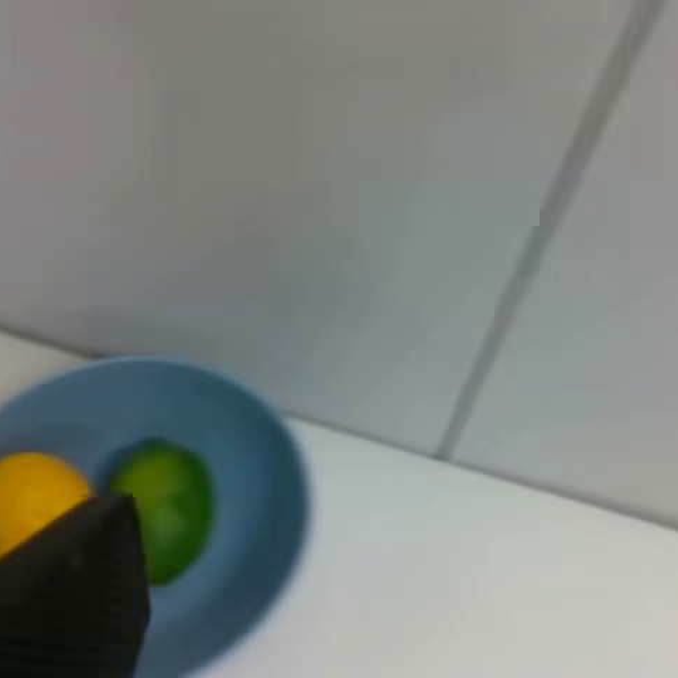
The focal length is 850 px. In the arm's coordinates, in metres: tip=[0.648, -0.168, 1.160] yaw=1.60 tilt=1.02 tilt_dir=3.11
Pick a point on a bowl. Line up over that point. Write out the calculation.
Bowl: pixel (257, 486)
Going straight down, the gripper lands: below the image
Gap right in the image: about -0.081 m
Gap up in the image: about 0.184 m
Image right, in the arm's axes = (cos(yaw), sin(yaw)) = (cos(1.60), sin(1.60)) = (-0.029, 1.000)
Image up, in the arm's axes = (-sin(yaw), cos(yaw)) = (-1.000, -0.029)
Move = gap right * image right + gap up * image up = -0.081 * (-0.029, 1.000) + 0.184 * (-1.000, -0.029) = (-0.182, -0.086) m
Goal = tip + move = (0.648, -0.168) + (-0.182, -0.086) = (0.466, -0.254) m
Distance to move = sqrt((-0.182)^2 + (-0.086)^2) = 0.201 m
Lined up before moving (within 0.02 m)? 0.201 >= 0.02, so no
